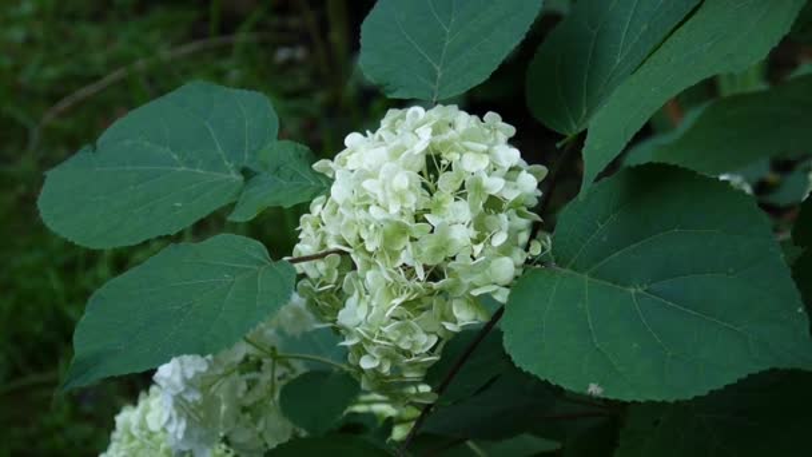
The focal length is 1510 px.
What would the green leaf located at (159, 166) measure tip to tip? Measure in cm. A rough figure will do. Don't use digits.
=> Thirteen centimetres.
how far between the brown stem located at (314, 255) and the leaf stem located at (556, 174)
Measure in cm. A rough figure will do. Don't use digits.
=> Twelve centimetres.
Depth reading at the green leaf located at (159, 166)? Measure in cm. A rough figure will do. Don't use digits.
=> Seventy-eight centimetres.
